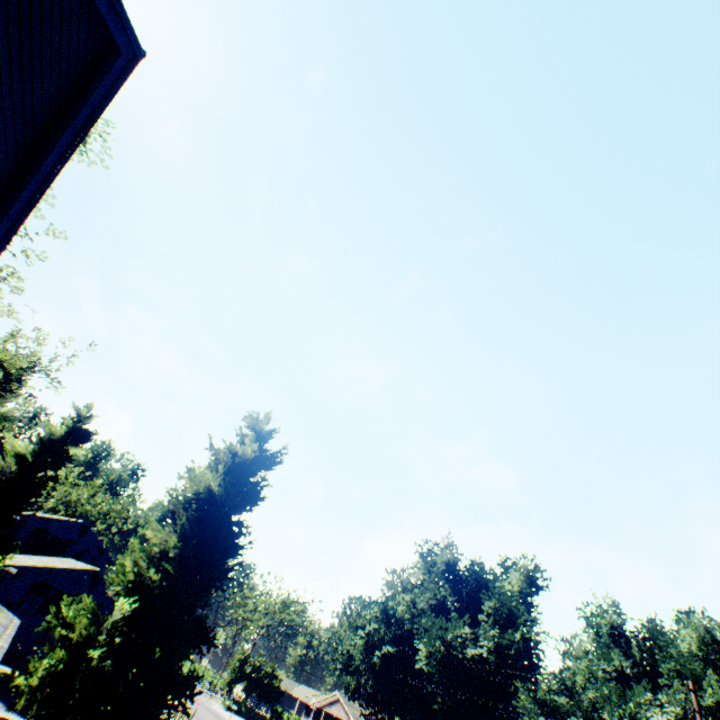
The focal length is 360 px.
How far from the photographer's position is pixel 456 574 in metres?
41.4

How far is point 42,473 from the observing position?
2902 cm

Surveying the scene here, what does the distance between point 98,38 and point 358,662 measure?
153 ft

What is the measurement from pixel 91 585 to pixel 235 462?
24.1 metres

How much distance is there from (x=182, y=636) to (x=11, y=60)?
63.5 ft

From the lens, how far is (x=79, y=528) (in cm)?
3906

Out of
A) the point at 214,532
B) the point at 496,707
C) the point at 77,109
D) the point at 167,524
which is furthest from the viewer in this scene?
the point at 496,707

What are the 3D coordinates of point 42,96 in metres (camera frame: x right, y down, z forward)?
(-5.09, -4.23, 5.77)

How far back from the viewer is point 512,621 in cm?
3491

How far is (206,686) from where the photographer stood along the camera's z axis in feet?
234

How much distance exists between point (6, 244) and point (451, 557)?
4487 cm

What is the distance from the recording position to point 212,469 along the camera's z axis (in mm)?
20328

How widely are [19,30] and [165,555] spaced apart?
1871 cm

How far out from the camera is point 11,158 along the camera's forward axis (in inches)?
240

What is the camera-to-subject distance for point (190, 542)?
17.0m

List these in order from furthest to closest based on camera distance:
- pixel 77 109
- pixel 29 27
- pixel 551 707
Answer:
pixel 551 707, pixel 77 109, pixel 29 27

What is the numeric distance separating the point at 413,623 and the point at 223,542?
96.9 feet

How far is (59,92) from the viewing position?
19.6 ft

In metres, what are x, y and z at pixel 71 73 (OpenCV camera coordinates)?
(-4.75, -4.71, 5.92)

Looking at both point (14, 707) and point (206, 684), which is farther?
point (206, 684)

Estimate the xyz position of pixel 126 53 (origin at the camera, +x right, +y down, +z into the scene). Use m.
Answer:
(-3.89, -5.10, 5.99)

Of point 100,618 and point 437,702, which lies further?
point 437,702

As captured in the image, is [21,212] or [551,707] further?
[551,707]
